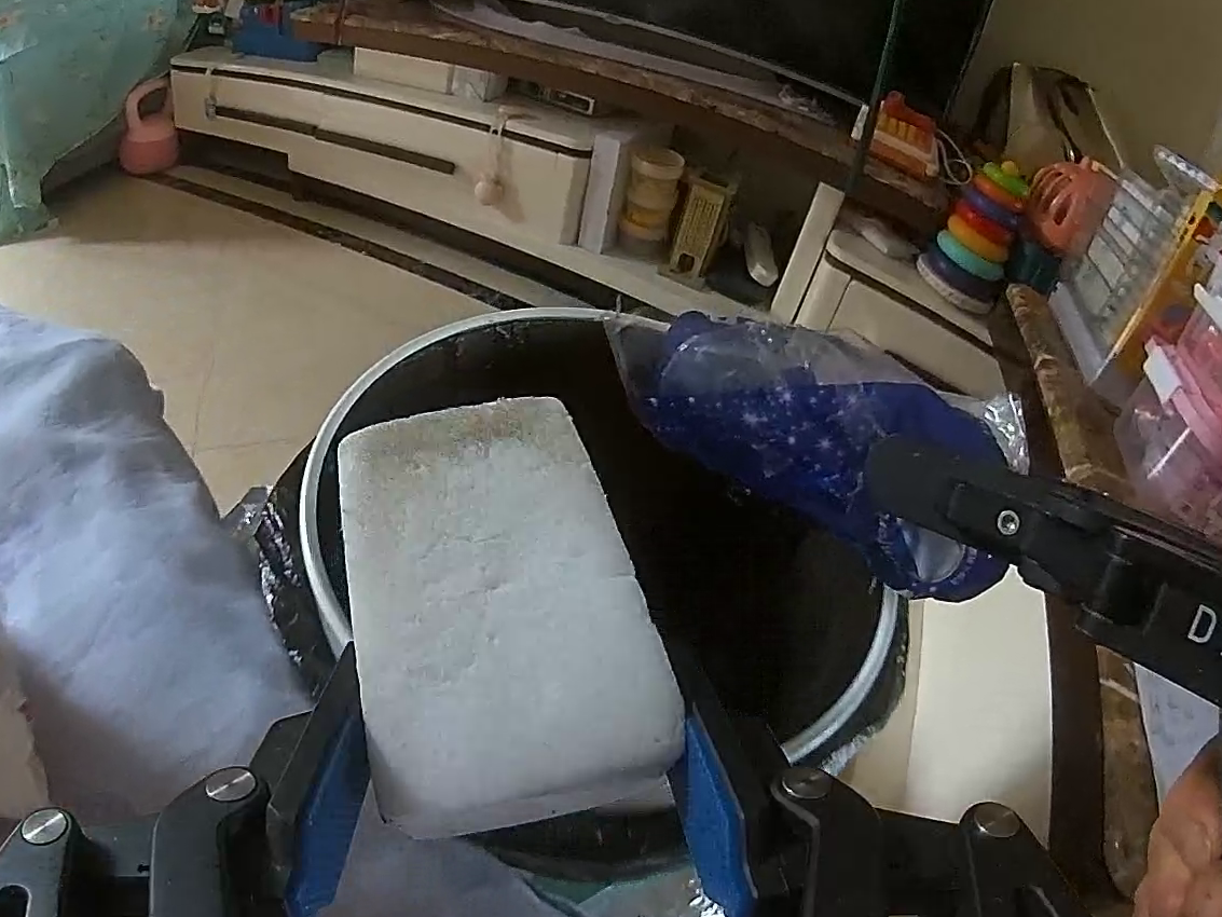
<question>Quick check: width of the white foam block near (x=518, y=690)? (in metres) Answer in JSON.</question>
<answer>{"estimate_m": 0.050}</answer>
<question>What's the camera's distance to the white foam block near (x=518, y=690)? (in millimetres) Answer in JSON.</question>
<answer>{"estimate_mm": 108}</answer>
